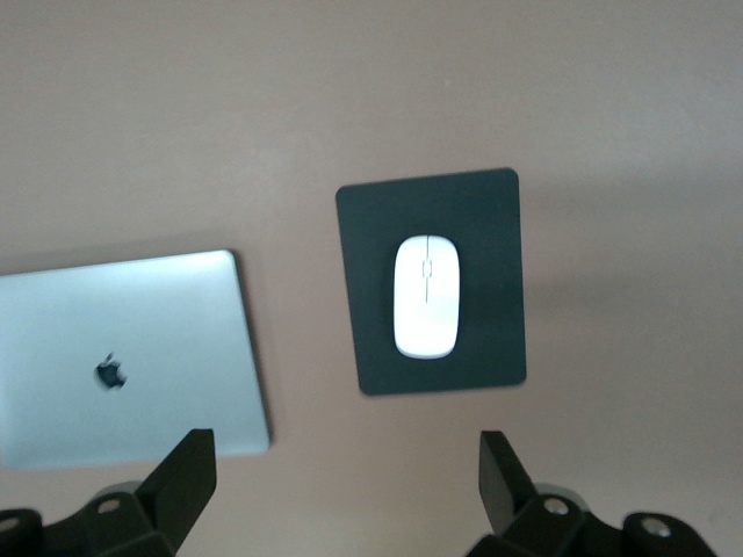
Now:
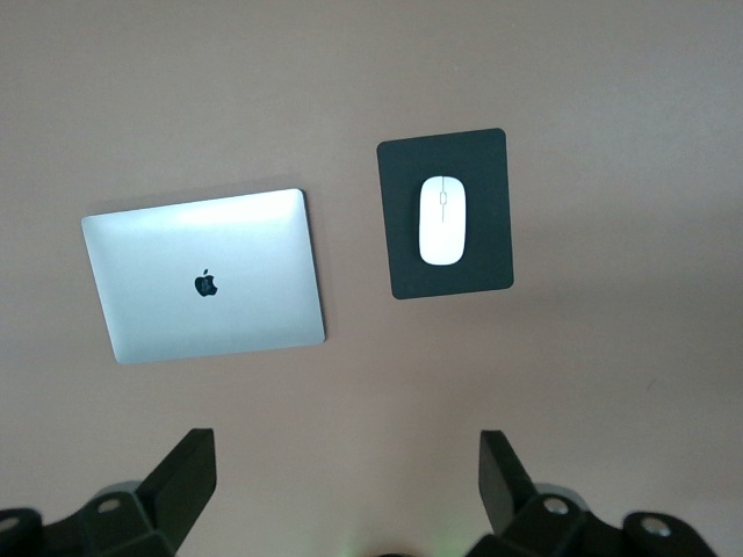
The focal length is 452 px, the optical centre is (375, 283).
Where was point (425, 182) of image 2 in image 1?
[403, 244]
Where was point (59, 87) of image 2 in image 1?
out of view
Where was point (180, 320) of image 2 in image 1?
[81, 416]
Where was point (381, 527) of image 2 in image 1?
out of view
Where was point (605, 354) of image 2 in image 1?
[653, 476]
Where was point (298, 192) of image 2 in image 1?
[228, 254]
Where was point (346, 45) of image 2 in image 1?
[291, 52]
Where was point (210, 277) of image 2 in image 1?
[116, 365]
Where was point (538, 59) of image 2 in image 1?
[566, 70]
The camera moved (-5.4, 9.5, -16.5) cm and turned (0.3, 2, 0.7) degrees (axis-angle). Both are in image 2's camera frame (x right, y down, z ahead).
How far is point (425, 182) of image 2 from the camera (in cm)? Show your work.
Match in image 1: (403, 244)
Lens distortion: small
Without the rotation = (403, 244) rotated by (-0.3, -2, -0.7) degrees = (387, 246)
Parallax in y = 246 - 182 = 64 px
Pixels from centre = 246 - 283 = -37 px
Depth = (focal length × move down - pixels from centre × move ahead) / parallax = (452 × 9.5 - (-37) × (-16.5)) / 64 = (4294 - 610.5) / 64 = 3683.5 / 64 = 57.6 cm
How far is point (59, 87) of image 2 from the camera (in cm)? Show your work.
Match in image 1: out of view, so can't triangulate
Estimated depth ≈ 57.4 cm
